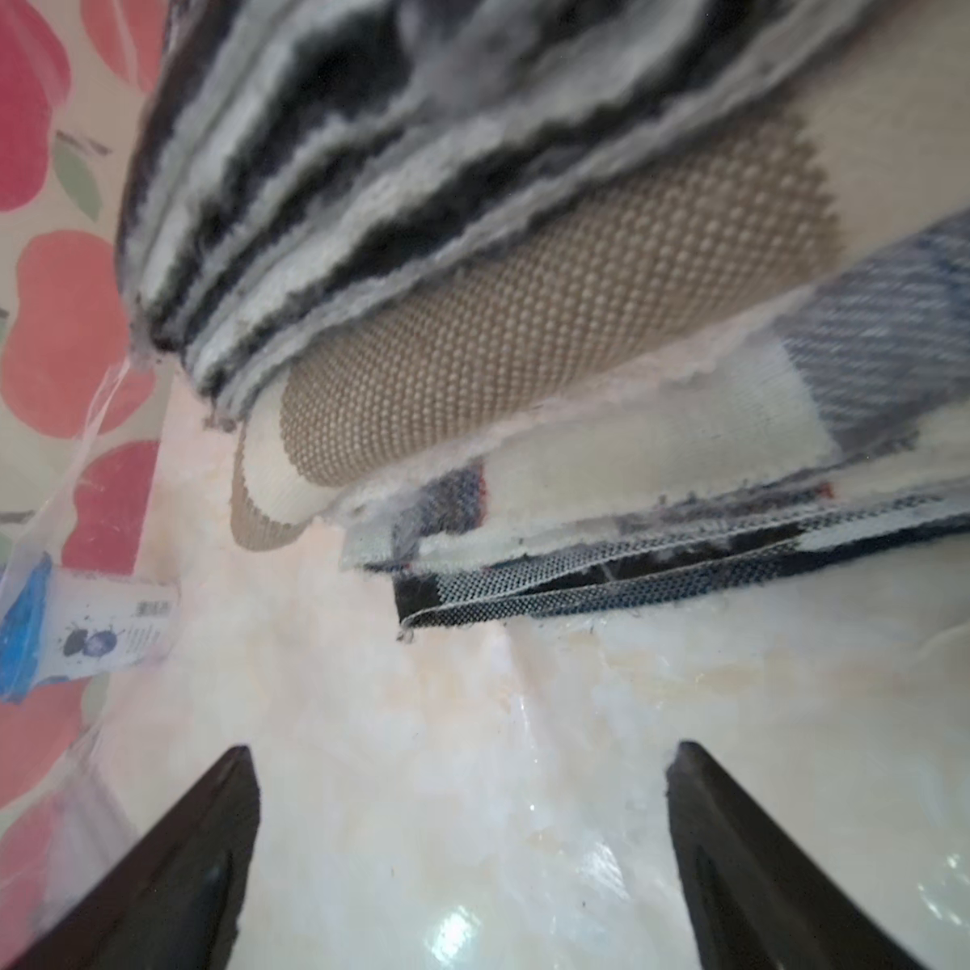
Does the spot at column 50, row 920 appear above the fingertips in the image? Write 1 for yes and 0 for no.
0

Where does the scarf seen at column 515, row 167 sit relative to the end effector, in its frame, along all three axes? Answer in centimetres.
Right by 0.8 centimetres, up by 9.0 centimetres, forward by 2.2 centimetres

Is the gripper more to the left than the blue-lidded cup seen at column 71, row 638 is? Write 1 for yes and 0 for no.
0

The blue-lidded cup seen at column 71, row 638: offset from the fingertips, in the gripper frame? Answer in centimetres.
Left by 26.7 centimetres, down by 17.6 centimetres, forward by 22.6 centimetres

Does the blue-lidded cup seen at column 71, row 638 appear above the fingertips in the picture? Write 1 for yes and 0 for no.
1

